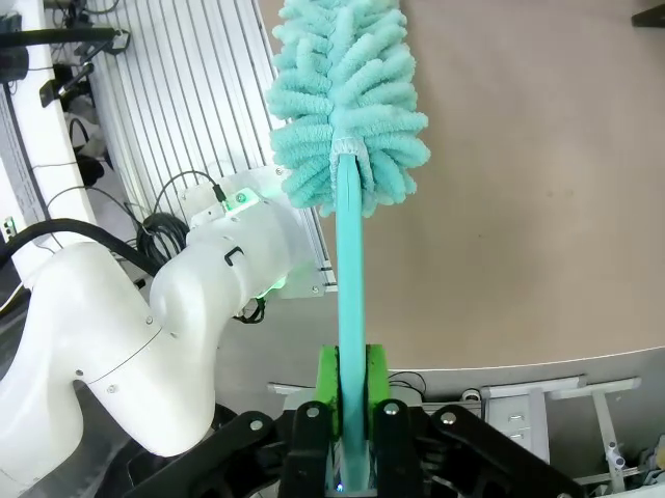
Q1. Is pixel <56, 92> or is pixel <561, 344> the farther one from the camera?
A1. pixel <56, 92>

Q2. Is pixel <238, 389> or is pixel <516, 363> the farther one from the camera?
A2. pixel <238, 389>

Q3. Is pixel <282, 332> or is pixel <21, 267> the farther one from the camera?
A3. pixel <282, 332>

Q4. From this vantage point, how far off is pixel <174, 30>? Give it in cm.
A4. 53.1

